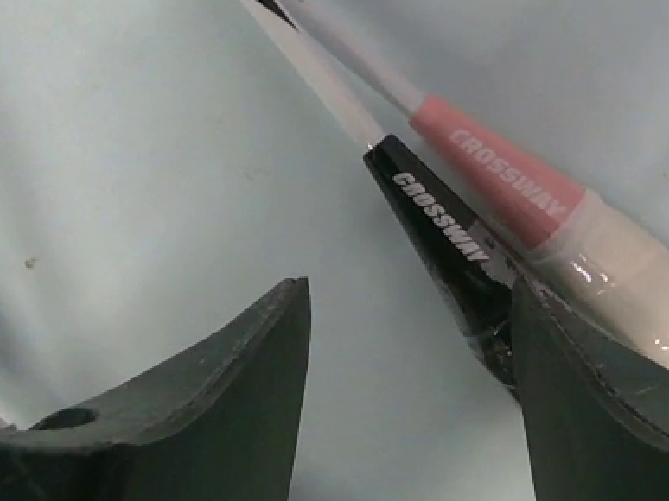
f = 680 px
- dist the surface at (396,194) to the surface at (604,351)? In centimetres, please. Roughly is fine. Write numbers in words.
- Seven centimetres.
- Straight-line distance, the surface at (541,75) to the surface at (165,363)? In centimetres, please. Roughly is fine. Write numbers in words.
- Thirteen centimetres.
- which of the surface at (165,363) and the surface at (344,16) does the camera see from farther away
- The surface at (344,16).
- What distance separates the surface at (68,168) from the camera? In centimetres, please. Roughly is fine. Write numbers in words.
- Eighteen centimetres.
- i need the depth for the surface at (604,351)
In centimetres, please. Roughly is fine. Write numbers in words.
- Ten centimetres.
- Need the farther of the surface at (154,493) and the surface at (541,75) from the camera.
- The surface at (541,75).
